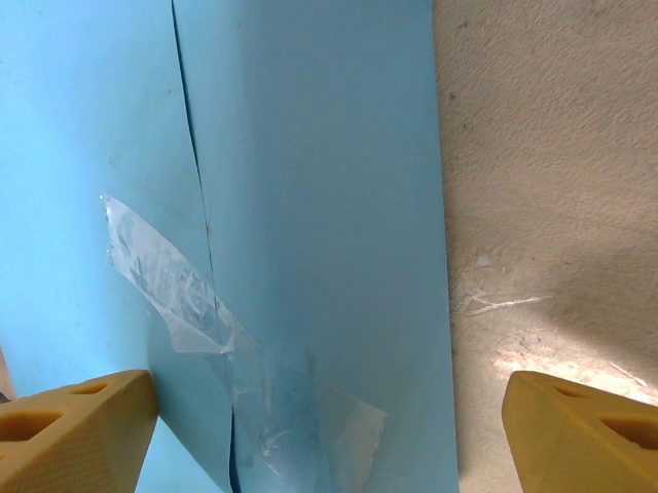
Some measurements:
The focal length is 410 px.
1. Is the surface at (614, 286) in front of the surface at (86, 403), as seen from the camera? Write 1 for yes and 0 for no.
0
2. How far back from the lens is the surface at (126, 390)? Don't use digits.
eighty-three millimetres
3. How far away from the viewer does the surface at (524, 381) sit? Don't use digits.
eighty-five millimetres
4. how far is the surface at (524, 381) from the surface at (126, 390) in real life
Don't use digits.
eighty-three millimetres
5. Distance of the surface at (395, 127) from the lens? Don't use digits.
ninety-one millimetres
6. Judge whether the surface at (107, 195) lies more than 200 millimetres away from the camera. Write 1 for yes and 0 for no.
0
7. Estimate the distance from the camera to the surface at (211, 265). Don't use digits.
seventy-eight millimetres
